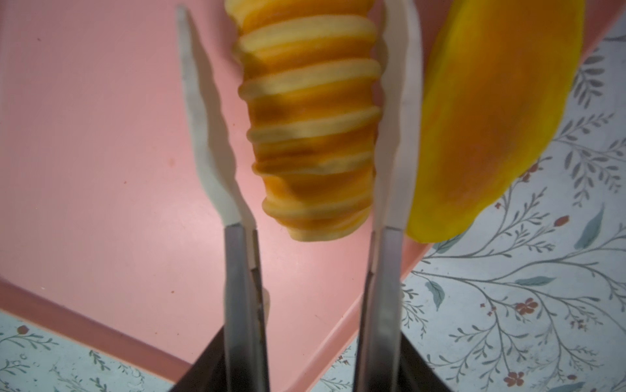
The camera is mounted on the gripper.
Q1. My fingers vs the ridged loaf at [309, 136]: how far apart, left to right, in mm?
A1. 1 to the right

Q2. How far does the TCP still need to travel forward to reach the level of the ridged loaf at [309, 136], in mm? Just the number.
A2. 30

